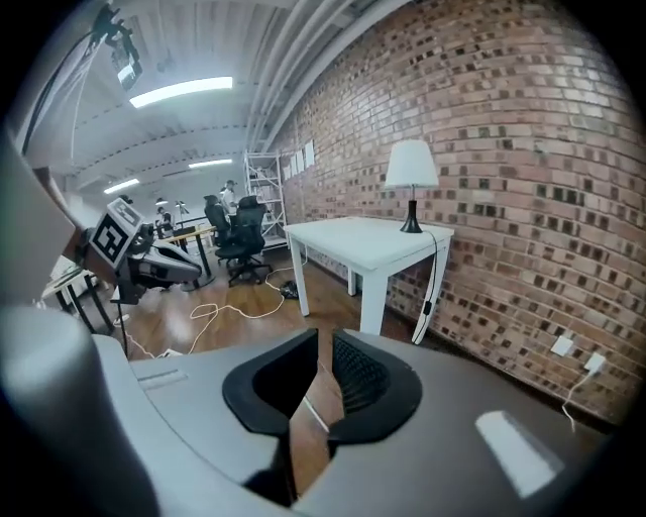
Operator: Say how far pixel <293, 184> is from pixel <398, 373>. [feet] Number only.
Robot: 8.3
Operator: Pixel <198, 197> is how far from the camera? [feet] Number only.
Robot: 12.9
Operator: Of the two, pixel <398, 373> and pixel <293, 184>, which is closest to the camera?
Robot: pixel <398, 373>
